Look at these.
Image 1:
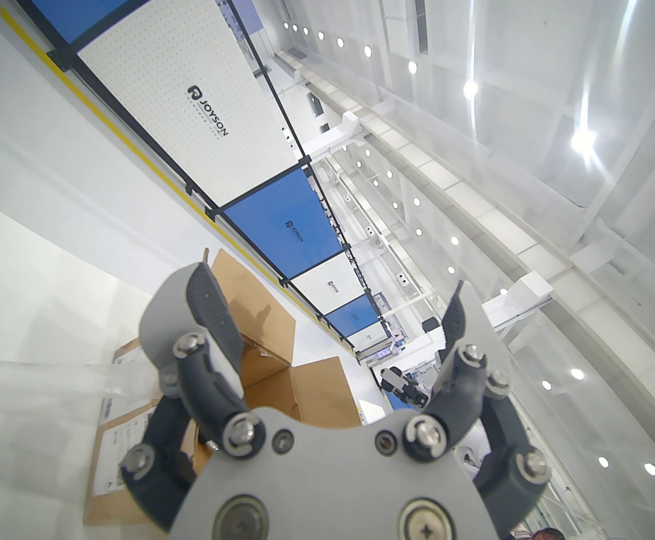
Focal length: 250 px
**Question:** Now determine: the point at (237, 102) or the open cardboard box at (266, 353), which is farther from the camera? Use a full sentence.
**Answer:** Comparing the point at (237, 102) with the open cardboard box at (266, 353), the object at greater depth is the point at (237, 102).

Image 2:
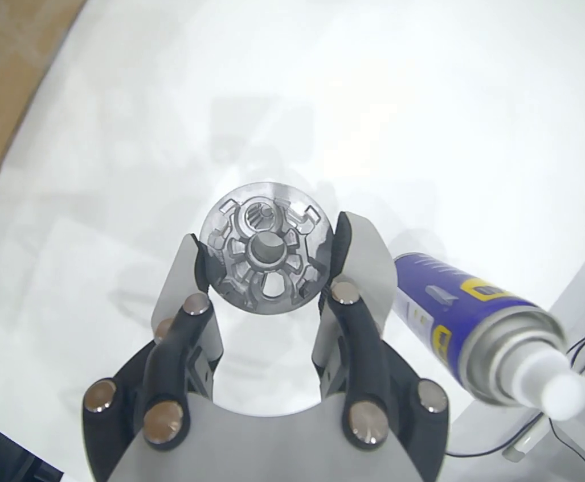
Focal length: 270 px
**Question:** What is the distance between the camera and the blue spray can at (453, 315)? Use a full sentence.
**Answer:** The estimated depth of the blue spray can at (453, 315) from the camera is 0.12 m.

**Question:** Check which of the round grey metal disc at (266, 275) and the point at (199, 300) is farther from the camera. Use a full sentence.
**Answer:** Of the round grey metal disc at (266, 275) and the point at (199, 300), the more distant from the viewpoint is the round grey metal disc at (266, 275).

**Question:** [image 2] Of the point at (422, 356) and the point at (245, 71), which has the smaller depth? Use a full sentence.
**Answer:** Between the point at (422, 356) and the point at (245, 71), the lens is nearest to the point at (245, 71).

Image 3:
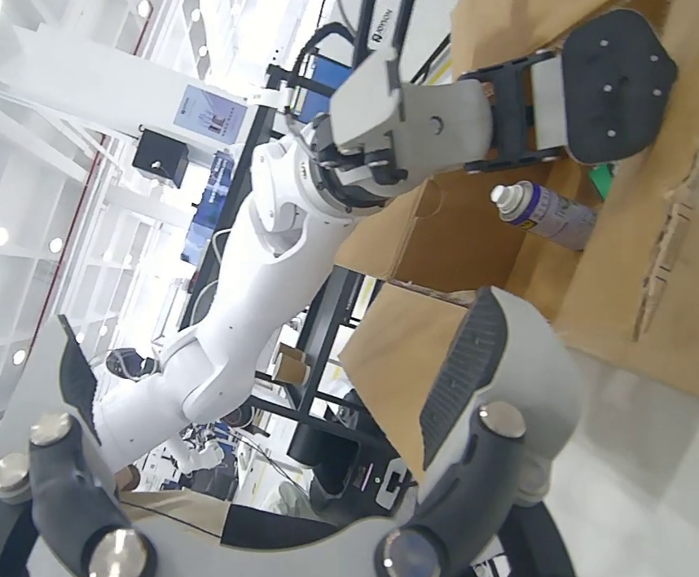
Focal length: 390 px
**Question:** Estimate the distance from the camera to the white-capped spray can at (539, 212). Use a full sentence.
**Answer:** The white-capped spray can at (539, 212) lies at roughly 0.42 m from the camera.

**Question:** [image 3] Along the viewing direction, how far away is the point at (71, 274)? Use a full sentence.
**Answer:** The distance between the lens and the point at (71, 274) is 4.74 m.

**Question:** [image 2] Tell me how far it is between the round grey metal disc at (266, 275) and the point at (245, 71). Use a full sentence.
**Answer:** The round grey metal disc at (266, 275) and the point at (245, 71) are 0.14 m apart.

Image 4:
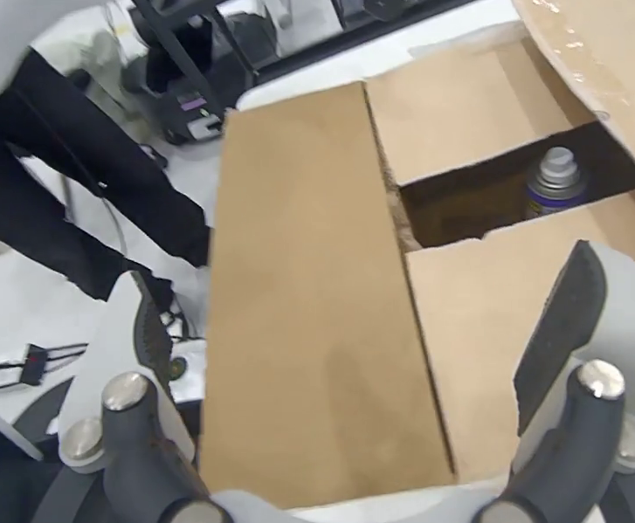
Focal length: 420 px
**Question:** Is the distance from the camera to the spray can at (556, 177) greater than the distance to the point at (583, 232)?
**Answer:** Yes.

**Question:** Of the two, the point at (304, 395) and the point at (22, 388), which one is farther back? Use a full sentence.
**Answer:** Measured from the camera, the farther of the point at (304, 395) and the point at (22, 388) is the point at (22, 388).

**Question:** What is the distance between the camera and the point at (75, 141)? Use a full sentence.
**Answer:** The depth at the point at (75, 141) is 0.91 m.

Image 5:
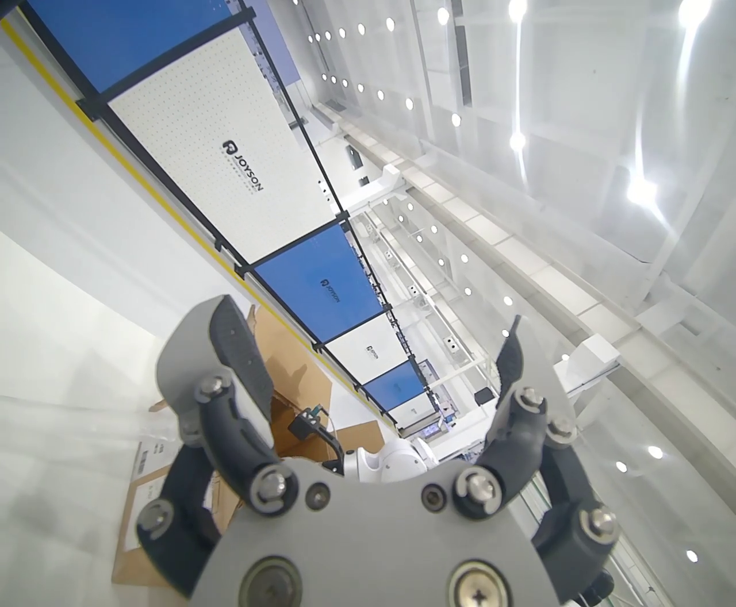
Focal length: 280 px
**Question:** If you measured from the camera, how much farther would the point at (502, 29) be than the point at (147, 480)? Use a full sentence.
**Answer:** The point at (502, 29) is more remote from the camera than the point at (147, 480) by 3.97 m.

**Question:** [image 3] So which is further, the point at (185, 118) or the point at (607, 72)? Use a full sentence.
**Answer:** In terms of distance to the camera, between the point at (185, 118) and the point at (607, 72) the larger belongs to the point at (185, 118).

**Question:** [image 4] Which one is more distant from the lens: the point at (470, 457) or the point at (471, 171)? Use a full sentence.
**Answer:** Seen from the camera, of the point at (470, 457) and the point at (471, 171) the further one is the point at (471, 171).

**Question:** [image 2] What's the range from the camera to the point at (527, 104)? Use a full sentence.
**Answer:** From the lens, the point at (527, 104) is about 0.17 m away.

